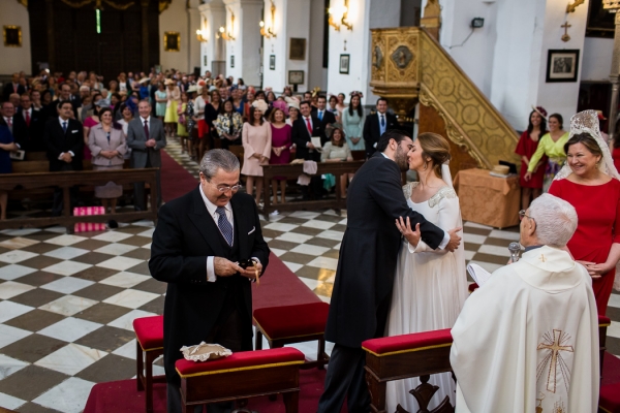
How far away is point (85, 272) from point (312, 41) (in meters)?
13.6

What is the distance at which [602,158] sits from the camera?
4.35 metres

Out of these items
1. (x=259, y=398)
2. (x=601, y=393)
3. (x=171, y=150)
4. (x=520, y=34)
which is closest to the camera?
(x=601, y=393)

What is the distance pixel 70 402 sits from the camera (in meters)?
4.50

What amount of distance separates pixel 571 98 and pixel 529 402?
370 inches

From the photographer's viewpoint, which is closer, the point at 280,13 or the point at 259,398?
the point at 259,398

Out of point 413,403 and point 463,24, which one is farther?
point 463,24

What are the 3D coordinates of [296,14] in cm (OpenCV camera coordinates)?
(-38, -524, 1808)

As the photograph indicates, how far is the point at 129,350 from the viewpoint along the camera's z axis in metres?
5.33

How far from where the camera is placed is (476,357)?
284 centimetres

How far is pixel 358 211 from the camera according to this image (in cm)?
380

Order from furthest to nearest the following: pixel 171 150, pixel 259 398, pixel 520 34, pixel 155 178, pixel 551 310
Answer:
pixel 171 150 → pixel 520 34 → pixel 155 178 → pixel 259 398 → pixel 551 310

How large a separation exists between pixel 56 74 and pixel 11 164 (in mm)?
17158

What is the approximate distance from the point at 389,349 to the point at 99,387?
225 cm

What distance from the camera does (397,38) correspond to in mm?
10812

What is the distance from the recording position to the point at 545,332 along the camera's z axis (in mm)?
2814

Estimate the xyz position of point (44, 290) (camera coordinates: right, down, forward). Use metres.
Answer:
(-2.65, 0.84, 6.63)

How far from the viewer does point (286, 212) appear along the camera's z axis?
1027 cm

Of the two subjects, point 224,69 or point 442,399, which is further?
point 224,69

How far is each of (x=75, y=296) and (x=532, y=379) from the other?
4.89m

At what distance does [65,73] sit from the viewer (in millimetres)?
29203

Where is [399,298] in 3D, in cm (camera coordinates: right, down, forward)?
(52, 54, 387)

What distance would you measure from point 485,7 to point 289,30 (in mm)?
7129
